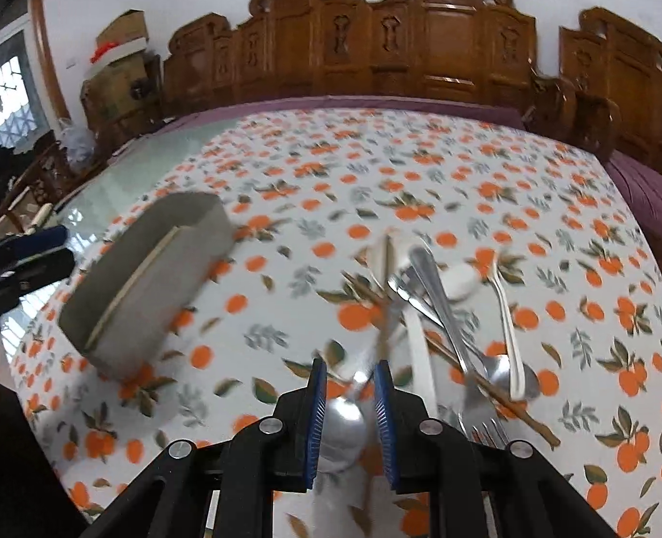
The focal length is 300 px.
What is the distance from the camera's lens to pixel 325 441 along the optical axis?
0.164 m

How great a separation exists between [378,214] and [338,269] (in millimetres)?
88

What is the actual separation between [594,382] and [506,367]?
3.30 inches

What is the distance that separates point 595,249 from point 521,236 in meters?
0.103

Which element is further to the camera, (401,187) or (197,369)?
(401,187)

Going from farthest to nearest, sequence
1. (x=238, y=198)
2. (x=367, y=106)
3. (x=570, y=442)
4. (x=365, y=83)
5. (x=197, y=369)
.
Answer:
(x=365, y=83)
(x=367, y=106)
(x=238, y=198)
(x=197, y=369)
(x=570, y=442)

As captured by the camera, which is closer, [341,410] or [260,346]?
[341,410]

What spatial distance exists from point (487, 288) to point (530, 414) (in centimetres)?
11.2

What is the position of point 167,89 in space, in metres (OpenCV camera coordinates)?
(-1.125, -1.249, 1.534)

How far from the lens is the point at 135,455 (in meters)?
0.161

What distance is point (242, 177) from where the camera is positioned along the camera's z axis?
0.430 metres

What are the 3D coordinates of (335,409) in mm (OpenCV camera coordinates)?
(2, 90, 178)

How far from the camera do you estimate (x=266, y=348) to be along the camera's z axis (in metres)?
0.218

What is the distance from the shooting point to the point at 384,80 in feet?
3.481

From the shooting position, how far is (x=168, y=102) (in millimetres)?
1587

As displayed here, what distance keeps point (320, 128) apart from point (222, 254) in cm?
36.6

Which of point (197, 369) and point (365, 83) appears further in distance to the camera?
point (365, 83)

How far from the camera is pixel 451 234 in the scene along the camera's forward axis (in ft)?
0.914

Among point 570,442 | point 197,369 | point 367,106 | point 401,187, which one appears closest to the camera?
point 570,442

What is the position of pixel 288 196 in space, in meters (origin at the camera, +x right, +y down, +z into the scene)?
(-0.054, -0.091, 0.365)

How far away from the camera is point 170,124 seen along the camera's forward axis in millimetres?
1474

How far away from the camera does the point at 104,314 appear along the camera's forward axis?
26.7 cm

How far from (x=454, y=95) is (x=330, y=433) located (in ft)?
4.052
